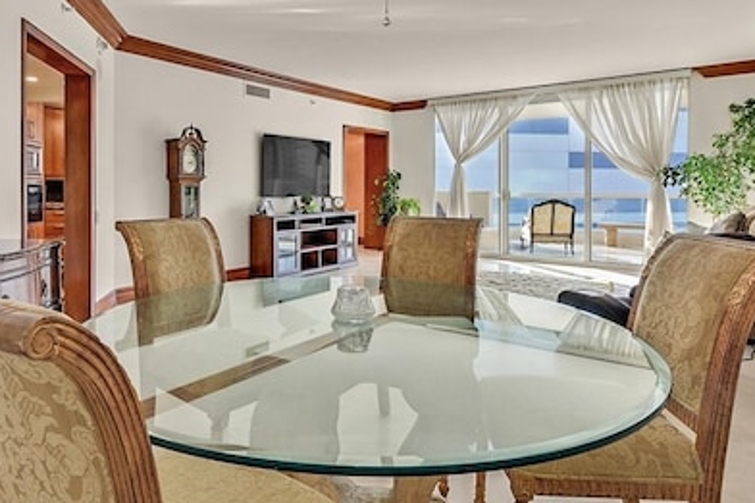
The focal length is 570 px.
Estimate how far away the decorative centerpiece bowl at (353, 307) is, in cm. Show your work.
Edges: (331, 309), (374, 309)
True size ≈ 16.0 cm
Size in the image = 374 - 331 = 43 px
Distance from the camera = focal length · true size / size in the image = 570 · 16.0 / 43 = 212.1 cm
